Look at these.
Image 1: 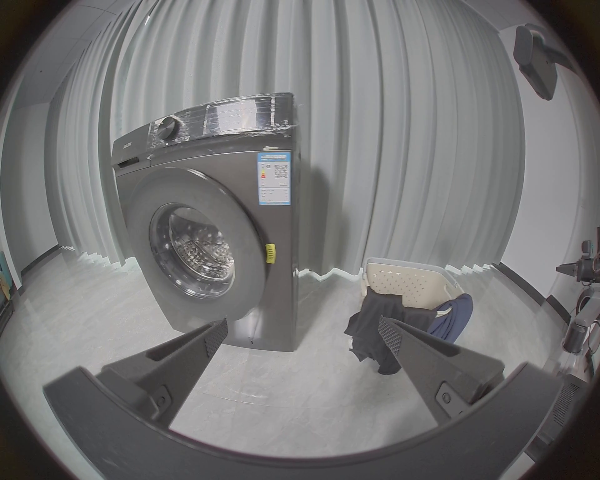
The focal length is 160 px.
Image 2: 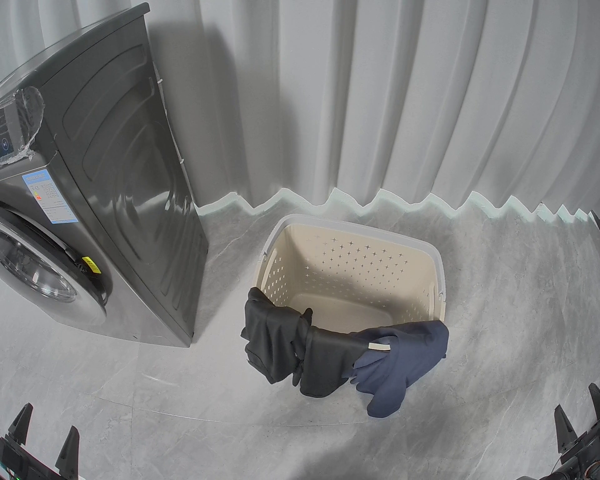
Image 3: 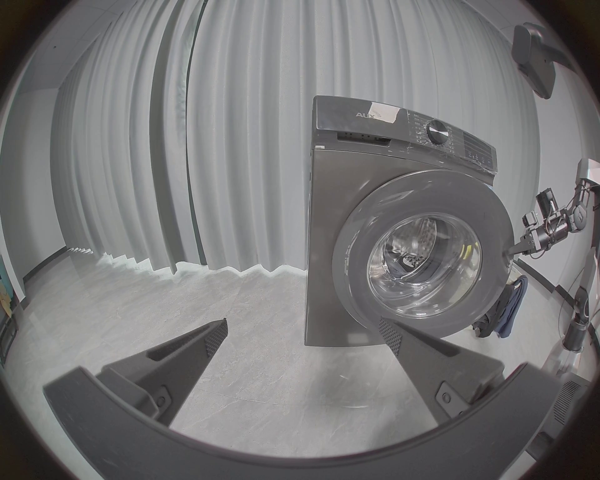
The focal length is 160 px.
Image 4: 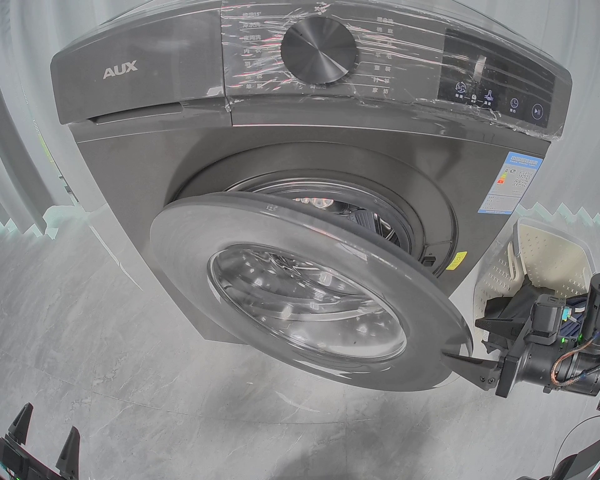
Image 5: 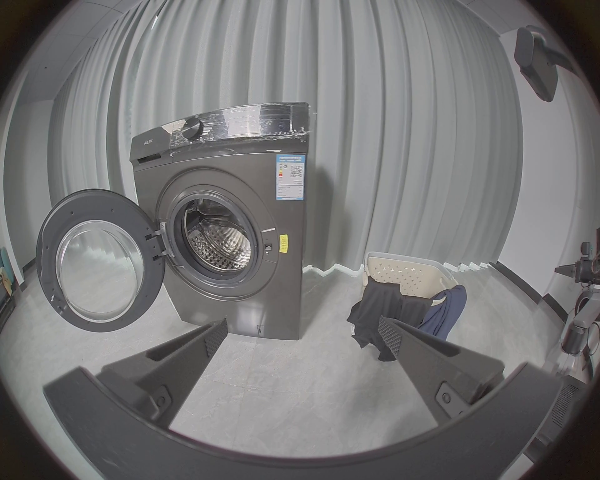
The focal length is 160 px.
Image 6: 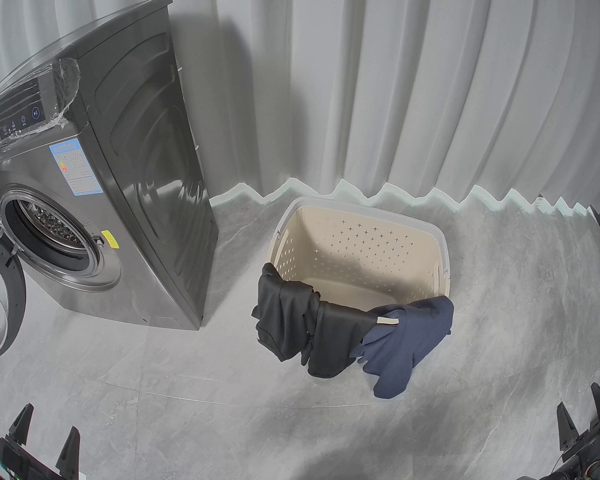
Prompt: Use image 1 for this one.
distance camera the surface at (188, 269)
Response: 0.527 m

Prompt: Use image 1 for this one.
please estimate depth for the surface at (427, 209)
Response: 0.944 m

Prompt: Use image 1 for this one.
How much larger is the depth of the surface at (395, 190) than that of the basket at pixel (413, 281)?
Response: 0.227 m

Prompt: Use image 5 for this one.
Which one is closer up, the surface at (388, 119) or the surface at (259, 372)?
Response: the surface at (259, 372)

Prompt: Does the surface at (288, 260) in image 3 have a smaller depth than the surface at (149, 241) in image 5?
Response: no

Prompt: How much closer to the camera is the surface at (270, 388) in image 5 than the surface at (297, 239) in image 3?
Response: 0.570 m

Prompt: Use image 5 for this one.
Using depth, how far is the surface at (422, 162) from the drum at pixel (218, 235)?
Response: 1.293 m

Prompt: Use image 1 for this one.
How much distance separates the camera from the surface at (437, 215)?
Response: 0.910 m

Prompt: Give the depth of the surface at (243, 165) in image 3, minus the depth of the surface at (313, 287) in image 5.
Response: -0.136 m

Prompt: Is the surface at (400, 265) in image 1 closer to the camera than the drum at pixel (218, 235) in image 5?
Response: yes

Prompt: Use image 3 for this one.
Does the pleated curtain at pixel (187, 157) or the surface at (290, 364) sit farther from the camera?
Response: the pleated curtain at pixel (187, 157)

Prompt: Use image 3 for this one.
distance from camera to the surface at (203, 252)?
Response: 1.075 m

